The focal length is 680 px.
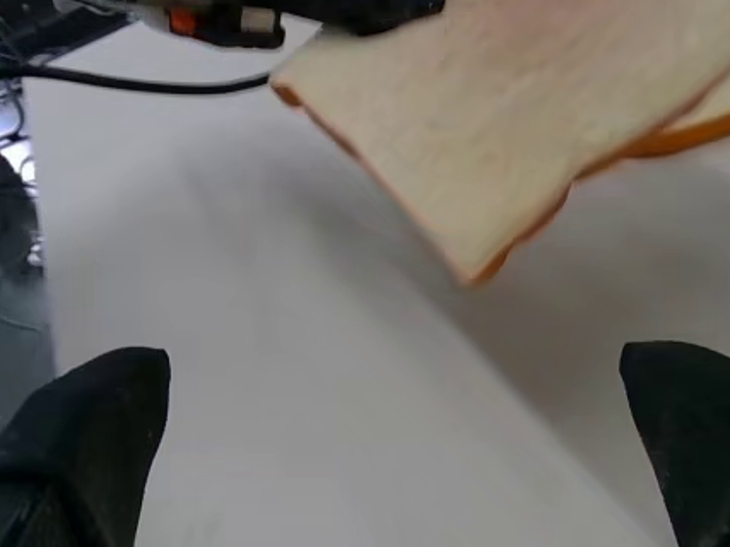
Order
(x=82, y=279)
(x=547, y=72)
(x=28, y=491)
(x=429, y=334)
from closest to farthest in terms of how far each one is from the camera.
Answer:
(x=28, y=491) < (x=547, y=72) < (x=429, y=334) < (x=82, y=279)

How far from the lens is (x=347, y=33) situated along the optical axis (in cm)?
24.8

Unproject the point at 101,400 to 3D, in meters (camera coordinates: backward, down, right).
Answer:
(-0.077, 0.015, -0.031)

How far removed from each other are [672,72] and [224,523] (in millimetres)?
211

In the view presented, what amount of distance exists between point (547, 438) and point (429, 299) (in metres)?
0.082

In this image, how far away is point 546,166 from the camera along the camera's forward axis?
7.43 inches

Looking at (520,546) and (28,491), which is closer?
(28,491)

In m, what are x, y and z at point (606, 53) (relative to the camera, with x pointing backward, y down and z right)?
(-0.198, -0.062, 0.068)

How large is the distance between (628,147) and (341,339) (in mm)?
150

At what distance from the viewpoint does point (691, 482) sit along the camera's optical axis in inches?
3.25

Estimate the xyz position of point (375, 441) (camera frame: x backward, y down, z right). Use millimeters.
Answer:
(-255, 64, 4)

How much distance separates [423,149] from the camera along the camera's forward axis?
0.695 feet

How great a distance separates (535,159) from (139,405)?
5.43 inches

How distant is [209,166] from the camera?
1.395 ft

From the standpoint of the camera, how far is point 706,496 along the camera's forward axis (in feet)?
0.257

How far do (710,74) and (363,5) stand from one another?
113mm

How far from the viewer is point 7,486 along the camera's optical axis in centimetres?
6.2

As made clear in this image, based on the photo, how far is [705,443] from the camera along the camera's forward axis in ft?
0.264

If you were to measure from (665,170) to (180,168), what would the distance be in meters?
0.282

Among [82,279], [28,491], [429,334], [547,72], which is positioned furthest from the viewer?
[82,279]

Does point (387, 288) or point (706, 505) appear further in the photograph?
point (387, 288)

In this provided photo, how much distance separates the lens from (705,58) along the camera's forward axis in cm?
18.6
